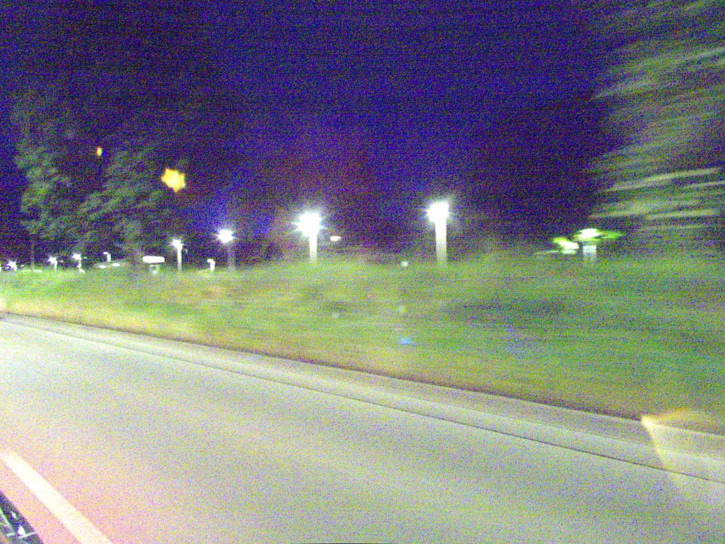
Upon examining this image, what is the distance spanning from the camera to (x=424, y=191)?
102 ft

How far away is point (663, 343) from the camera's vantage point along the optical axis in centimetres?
537

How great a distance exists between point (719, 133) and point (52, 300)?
19.0 meters

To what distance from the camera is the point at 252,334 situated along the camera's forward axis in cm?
833

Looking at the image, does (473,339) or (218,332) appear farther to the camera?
(218,332)

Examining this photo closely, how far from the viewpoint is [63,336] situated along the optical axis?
11757 millimetres

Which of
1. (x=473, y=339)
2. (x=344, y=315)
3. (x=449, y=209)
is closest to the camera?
(x=473, y=339)

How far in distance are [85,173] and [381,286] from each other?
51.5 ft

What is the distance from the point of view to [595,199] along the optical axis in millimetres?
24233

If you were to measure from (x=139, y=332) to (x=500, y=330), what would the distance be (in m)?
8.42

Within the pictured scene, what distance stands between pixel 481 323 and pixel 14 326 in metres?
15.4

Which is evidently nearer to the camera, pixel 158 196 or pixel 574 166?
pixel 158 196

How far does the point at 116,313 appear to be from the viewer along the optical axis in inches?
475

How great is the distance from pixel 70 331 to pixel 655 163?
567 inches

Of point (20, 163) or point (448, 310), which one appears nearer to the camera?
point (448, 310)

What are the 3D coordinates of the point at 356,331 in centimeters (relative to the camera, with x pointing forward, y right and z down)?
(720, -9, 91)

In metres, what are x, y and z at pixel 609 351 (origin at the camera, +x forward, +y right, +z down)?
(5.19, 2.78, 0.87)

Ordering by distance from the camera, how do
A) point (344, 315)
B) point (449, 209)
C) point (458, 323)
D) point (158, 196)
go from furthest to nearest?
point (449, 209) → point (158, 196) → point (344, 315) → point (458, 323)

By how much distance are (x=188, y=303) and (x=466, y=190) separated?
20.7 meters

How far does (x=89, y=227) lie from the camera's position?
61.4 feet

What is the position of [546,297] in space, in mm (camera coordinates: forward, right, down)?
(6479, 2597, 344)

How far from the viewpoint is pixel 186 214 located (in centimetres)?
1693

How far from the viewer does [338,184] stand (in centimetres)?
3802
